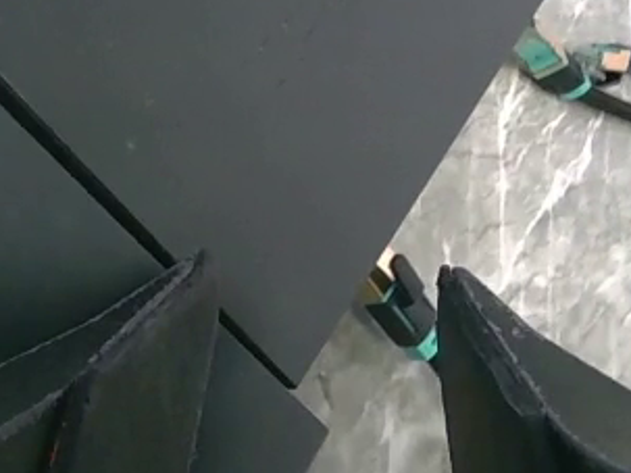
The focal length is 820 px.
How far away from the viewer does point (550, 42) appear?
0.27 metres

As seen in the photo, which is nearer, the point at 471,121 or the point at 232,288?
the point at 232,288

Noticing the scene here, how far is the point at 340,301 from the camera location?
176 mm

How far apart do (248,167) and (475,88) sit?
0.259 feet

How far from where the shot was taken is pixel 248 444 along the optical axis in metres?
0.16

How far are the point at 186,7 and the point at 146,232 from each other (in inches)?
1.84

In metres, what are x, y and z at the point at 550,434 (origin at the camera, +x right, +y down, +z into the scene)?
(0.022, 0.018, 0.075)

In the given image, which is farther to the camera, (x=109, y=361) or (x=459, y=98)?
(x=459, y=98)

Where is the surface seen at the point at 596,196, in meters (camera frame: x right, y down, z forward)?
(0.102, -0.014, 0.290)

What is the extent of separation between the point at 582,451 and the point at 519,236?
19.6 cm

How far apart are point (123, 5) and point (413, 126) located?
0.08 metres

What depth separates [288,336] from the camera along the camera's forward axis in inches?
6.57

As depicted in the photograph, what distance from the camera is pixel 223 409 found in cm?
15.5

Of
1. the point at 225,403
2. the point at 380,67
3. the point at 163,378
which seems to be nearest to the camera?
the point at 163,378

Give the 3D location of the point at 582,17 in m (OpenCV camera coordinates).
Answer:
(0.102, -0.083, 0.302)

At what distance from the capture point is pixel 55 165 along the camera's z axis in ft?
0.46

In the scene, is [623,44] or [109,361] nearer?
[109,361]

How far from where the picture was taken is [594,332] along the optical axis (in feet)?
0.91

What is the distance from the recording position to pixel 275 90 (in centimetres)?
17.3

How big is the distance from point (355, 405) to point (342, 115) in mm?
73

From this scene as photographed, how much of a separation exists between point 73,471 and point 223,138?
0.09 metres

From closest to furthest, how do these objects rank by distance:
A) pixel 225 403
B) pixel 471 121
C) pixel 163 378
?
pixel 163 378 → pixel 225 403 → pixel 471 121

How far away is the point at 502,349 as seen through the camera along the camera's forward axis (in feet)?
0.34
